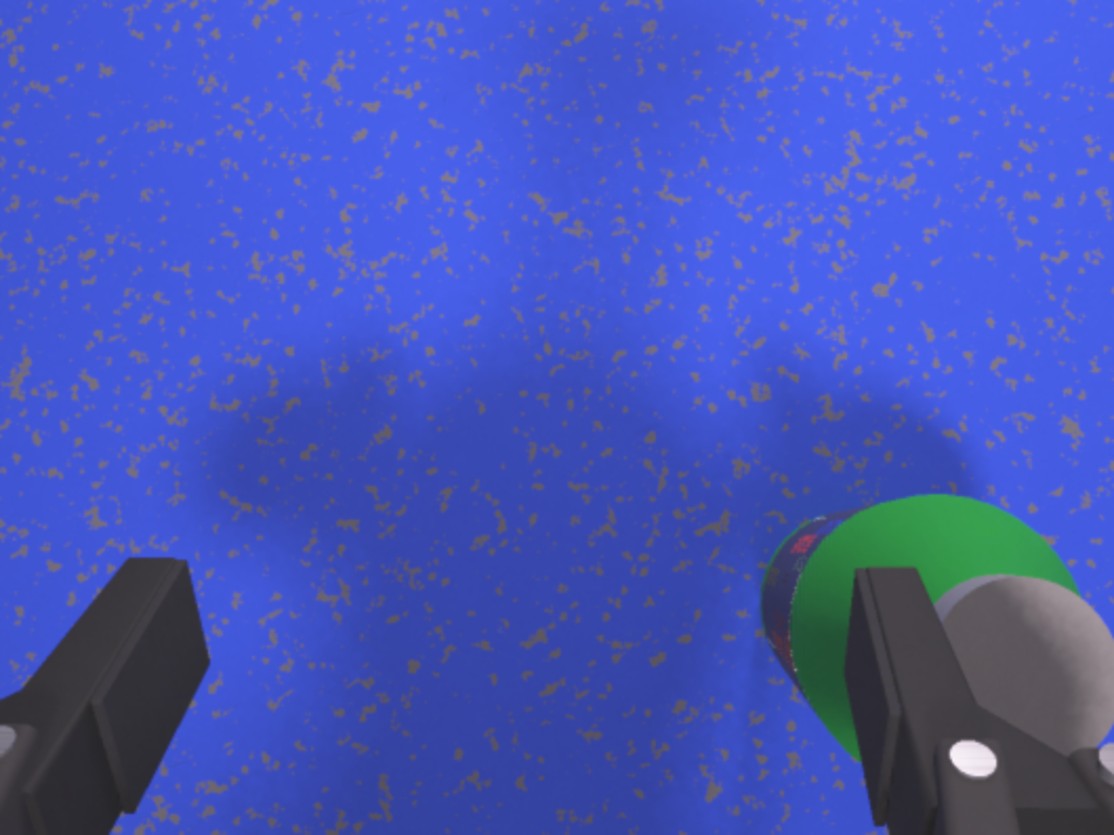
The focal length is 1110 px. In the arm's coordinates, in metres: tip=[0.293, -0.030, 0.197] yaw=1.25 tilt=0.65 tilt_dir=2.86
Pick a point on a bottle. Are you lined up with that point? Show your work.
Bottle: at (988, 621)
Where the gripper would land if it went straight down: (624, 572)
Gap right in the image: about 0.070 m
Gap up in the image: about -0.002 m
Image right, in the arm's axes = (cos(yaw), sin(yaw)) = (cos(1.25), sin(1.25)) = (0.315, 0.949)
Image up, in the arm's axes = (-sin(yaw), cos(yaw)) = (-0.949, 0.315)
Move = gap right * image right + gap up * image up = 0.070 * (0.315, 0.949) + (-0.002) * (-0.949, 0.315) = (0.024, 0.066) m
Target = tip + move = (0.293, -0.030) + (0.024, 0.066) = (0.317, 0.036) m
Length of the move = sqrt(0.024^2 + 0.066^2) = 0.070 m
Lined up (within 0.02 m)? 0.070 >= 0.02, so no
